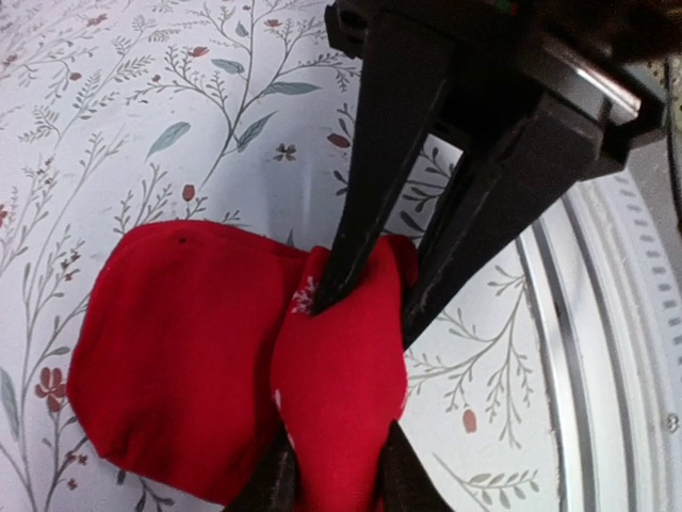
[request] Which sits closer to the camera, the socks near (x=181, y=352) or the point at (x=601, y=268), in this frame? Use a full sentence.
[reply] For the socks near (x=181, y=352) versus the point at (x=601, y=268), closer to the camera is the socks near (x=181, y=352).
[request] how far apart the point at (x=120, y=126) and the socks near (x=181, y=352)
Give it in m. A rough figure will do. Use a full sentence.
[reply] A string stretched from the point at (x=120, y=126) to the socks near (x=181, y=352) would measure 0.12 m.
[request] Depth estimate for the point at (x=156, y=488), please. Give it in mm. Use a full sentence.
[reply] The depth of the point at (x=156, y=488) is 86 mm.
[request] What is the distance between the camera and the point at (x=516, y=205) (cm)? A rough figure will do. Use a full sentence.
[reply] The camera sees the point at (x=516, y=205) at a depth of 7 cm.
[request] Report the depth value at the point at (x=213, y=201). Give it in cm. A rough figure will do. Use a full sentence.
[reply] The estimated depth of the point at (x=213, y=201) from the camera is 14 cm.
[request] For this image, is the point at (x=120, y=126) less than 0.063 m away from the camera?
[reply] No.
